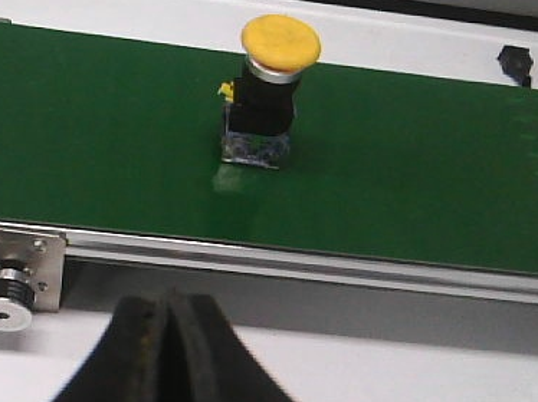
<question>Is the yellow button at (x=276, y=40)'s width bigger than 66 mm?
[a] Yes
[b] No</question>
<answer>[b]</answer>
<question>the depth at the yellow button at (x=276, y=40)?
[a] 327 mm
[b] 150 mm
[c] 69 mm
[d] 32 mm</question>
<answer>[a]</answer>
